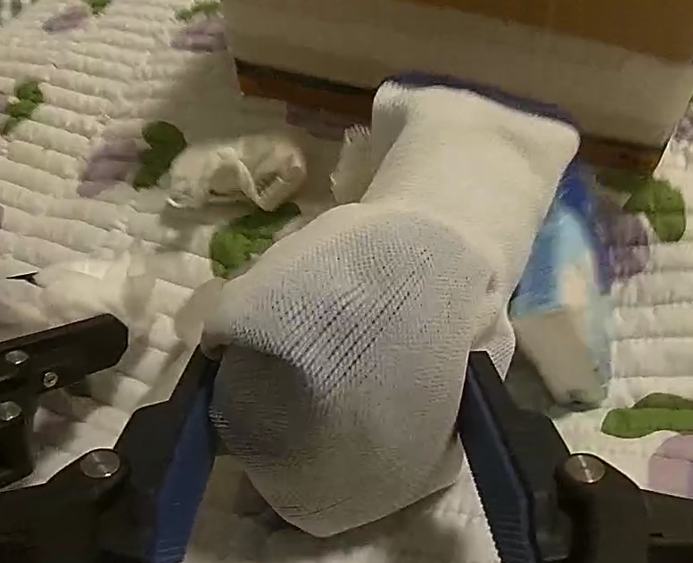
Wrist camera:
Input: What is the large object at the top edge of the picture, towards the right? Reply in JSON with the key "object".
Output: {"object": "cardboard box"}
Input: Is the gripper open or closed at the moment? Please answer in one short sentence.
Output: The gripper is partly open, with its jaws on either side of a white knitted item.
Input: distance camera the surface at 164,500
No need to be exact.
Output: 8 centimetres, roughly.
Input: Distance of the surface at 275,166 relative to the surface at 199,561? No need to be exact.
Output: About 15 centimetres apart.
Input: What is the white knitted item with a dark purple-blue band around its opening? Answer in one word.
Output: Sock
